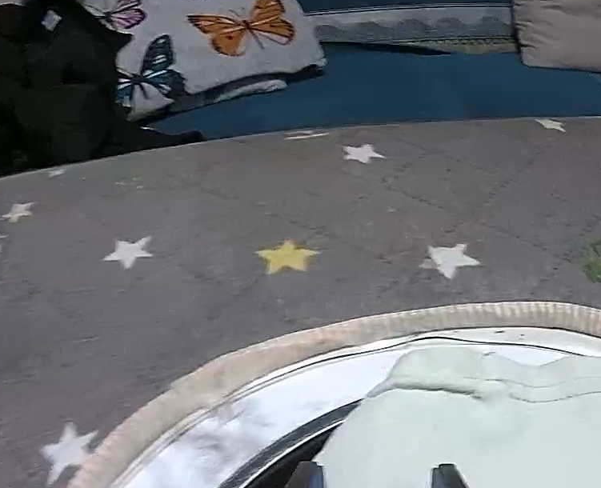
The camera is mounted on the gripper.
[INFO] camera range to point 550,410: 17.9 centimeters
[INFO] Distance (point 456,55, point 32,213): 138.4 centimeters
[INFO] point 438,134 depth: 37.0 centimeters
